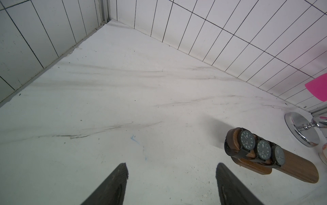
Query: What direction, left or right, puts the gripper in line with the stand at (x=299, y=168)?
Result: Right.
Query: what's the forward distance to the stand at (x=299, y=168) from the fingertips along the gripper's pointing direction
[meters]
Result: 0.114 m.
